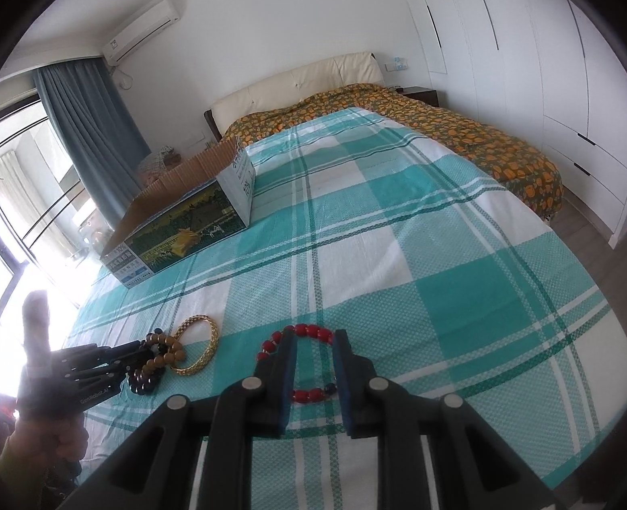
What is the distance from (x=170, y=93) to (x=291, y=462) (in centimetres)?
287.0

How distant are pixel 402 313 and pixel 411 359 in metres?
0.036

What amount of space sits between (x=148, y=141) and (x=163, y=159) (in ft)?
1.581

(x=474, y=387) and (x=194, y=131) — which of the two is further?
(x=194, y=131)

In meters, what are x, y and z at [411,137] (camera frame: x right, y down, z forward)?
(0.160, -0.196, 0.352)

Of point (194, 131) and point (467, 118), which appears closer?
point (467, 118)

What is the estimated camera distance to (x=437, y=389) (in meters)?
0.118

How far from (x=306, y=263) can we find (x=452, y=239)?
5.40 inches

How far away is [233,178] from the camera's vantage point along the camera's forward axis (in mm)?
298

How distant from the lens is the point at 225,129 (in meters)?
2.070

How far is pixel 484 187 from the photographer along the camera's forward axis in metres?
0.217

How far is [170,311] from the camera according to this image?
0.260 meters

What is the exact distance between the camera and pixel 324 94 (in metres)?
1.868

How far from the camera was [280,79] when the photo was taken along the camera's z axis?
1838 millimetres

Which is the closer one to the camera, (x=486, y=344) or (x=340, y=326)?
(x=486, y=344)

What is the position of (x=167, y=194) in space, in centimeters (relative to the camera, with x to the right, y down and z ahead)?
(-31.0, -13.4, 45.2)

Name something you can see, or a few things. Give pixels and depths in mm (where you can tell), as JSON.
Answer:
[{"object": "orange-flowered quilt", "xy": [497, 153], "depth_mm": 732}, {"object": "red bracelet", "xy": [306, 395]}, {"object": "bangle", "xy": [214, 334]}, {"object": "bed", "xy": [279, 240], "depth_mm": 279}]

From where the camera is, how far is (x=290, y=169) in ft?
1.391
